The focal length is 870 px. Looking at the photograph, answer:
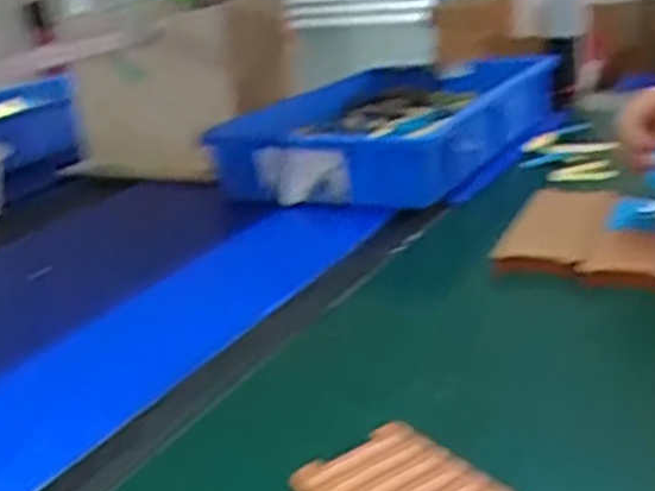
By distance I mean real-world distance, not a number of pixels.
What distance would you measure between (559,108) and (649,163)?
57.6cm

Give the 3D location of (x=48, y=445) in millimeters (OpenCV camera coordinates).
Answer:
(-296, 212, 929)

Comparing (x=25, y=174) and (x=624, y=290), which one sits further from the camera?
(x=25, y=174)

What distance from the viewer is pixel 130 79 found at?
106.6 cm

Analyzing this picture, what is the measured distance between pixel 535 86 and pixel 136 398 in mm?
708

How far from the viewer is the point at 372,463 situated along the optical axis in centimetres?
45.9

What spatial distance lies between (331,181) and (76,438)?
385mm

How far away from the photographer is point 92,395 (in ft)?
3.08

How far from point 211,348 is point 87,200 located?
24.9 centimetres

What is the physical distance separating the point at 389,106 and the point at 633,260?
21.41 inches

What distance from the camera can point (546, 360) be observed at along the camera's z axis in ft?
2.43

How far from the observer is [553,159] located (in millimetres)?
1035

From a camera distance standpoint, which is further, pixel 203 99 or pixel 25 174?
pixel 25 174

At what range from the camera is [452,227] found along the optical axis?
2.762 feet

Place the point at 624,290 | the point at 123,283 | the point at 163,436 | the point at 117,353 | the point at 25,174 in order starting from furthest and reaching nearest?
1. the point at 25,174
2. the point at 123,283
3. the point at 117,353
4. the point at 624,290
5. the point at 163,436

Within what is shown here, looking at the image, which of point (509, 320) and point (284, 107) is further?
point (284, 107)

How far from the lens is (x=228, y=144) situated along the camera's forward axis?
0.92 metres

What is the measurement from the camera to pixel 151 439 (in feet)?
1.85

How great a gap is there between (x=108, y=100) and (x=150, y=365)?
364 mm

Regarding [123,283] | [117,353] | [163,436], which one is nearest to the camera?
[163,436]

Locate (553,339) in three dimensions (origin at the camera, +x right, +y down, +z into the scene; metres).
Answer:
(0.190, 0.079, 0.726)

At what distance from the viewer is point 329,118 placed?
115.3cm

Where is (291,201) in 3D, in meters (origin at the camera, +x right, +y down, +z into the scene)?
(-0.038, -0.047, 0.935)
